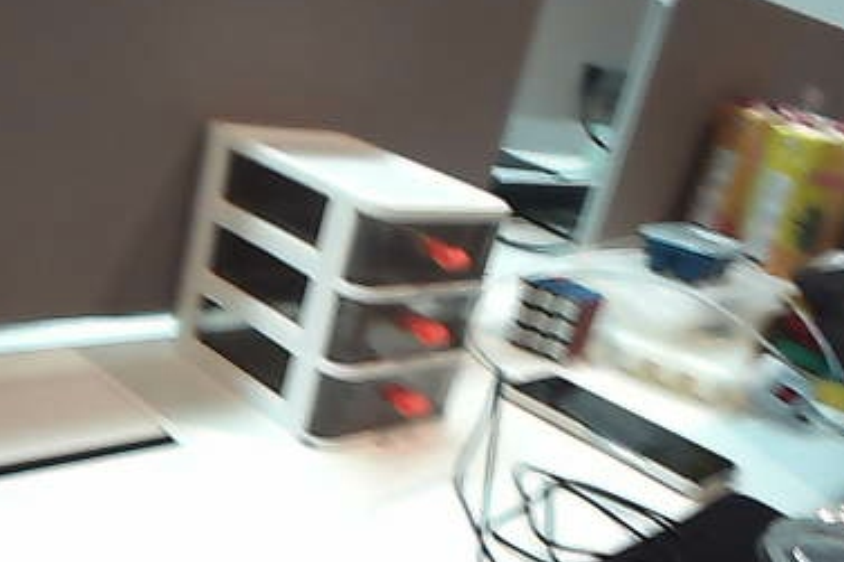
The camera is 272mm above the table.
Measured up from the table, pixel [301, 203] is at 135mm.
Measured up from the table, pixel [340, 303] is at 91mm.
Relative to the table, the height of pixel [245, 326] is 44mm.
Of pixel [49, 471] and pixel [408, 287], pixel [49, 471] is lower.
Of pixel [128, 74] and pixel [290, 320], pixel [128, 74] is higher.
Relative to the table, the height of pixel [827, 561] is 112mm.
